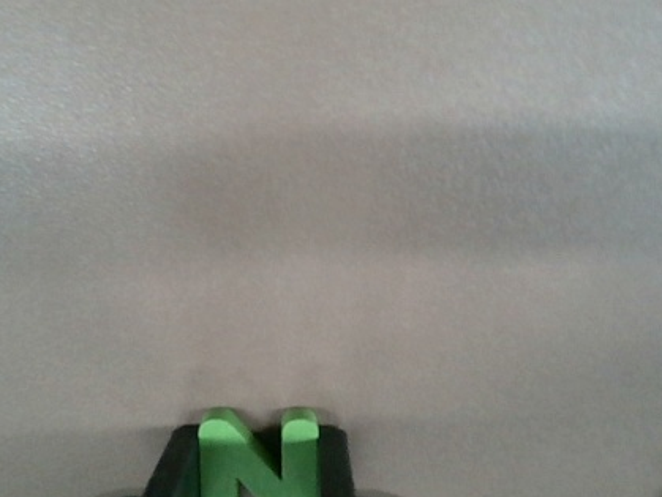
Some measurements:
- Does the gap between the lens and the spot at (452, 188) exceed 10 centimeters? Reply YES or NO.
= YES
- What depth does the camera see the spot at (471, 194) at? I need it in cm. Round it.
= 15
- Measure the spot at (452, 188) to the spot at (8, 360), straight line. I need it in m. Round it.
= 0.12
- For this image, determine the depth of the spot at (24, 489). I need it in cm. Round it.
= 15
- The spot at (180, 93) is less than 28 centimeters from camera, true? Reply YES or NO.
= YES
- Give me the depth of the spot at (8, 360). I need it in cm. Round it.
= 15
